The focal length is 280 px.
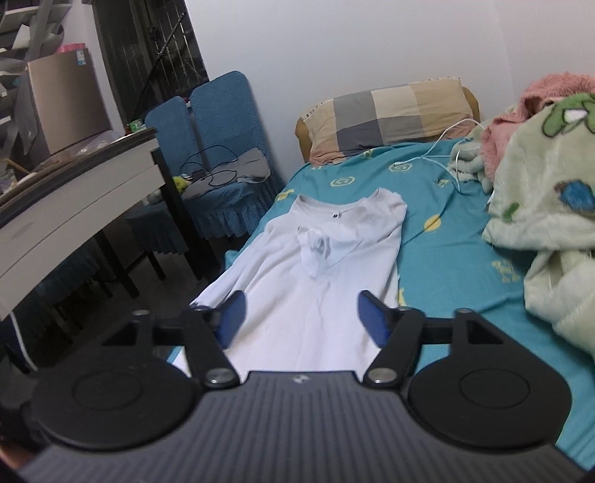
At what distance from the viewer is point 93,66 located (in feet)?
4.40

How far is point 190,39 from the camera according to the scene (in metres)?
1.25

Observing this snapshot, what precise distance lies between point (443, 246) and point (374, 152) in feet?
1.84

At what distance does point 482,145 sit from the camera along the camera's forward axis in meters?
0.53

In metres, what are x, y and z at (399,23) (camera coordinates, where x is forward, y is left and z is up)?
(0.918, -0.430, 0.920)

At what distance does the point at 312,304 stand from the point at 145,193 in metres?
0.66

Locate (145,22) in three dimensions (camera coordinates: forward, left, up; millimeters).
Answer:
(1234, 1053, 1395)

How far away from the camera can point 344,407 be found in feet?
0.15

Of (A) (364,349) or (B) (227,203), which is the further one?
(B) (227,203)

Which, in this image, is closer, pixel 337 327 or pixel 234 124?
pixel 337 327

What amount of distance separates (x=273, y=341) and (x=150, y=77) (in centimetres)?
182.7

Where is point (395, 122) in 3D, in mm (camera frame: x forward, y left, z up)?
(931, -343, 399)

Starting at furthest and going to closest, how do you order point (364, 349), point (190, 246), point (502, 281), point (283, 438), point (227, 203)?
point (227, 203), point (190, 246), point (502, 281), point (364, 349), point (283, 438)

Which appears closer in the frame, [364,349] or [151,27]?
[364,349]

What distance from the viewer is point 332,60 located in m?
1.09

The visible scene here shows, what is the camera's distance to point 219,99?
4.241 feet

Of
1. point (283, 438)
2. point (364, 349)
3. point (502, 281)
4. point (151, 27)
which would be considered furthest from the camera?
point (151, 27)

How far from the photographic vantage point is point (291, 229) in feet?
1.98

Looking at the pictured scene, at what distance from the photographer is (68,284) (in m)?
1.18

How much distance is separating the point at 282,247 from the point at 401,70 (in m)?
1.01

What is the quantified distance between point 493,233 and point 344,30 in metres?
1.11

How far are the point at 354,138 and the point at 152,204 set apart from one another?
1038 mm

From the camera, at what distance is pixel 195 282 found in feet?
4.37
